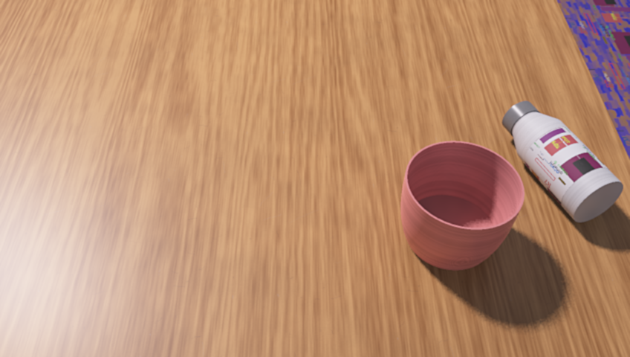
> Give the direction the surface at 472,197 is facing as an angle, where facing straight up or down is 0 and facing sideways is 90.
74 deg
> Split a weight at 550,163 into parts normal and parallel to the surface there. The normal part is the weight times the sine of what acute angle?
29 deg
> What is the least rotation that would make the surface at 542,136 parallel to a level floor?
35 deg
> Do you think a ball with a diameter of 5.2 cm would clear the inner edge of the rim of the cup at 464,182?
yes
